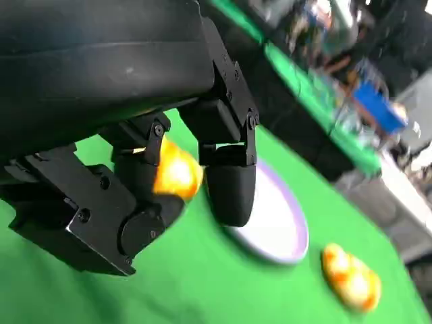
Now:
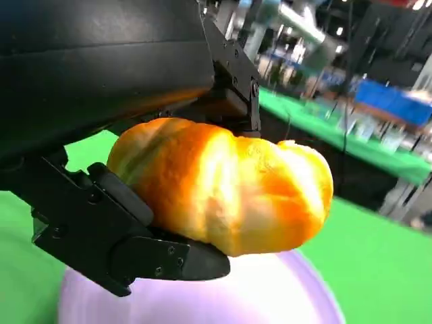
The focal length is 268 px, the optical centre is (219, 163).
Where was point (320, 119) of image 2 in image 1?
[321, 102]
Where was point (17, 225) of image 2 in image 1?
hidden
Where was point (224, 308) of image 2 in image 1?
[258, 211]
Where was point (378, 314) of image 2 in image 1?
[318, 236]
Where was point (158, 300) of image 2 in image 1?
hidden
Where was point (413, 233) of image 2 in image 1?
[349, 206]
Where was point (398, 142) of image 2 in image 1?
[368, 141]
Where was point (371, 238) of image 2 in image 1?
[325, 201]
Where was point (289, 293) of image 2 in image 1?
[284, 213]
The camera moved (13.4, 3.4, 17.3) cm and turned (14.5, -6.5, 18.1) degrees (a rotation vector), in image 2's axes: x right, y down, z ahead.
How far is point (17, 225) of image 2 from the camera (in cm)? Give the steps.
In image 1: hidden, so can't triangulate
Depth by eye ~ 20.0 cm
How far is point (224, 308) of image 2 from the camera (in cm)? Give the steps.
In image 1: (258, 211)
Lens distortion: small
Without the rotation = (258, 211) rotated by (-14.5, 6.5, -18.1) degrees = (320, 265)
Parallax in x = 320 - 224 = 96 px
Pixels from centre = 320 - 219 = 101 px
Depth = (focal length * move right - pixels from centre * move ahead) / parallax = (268 * 13.4 - 101 * 17.3) / 96 = (3591.2 - 1747.3) / 96 = 1843.9 / 96 = 19.2 cm
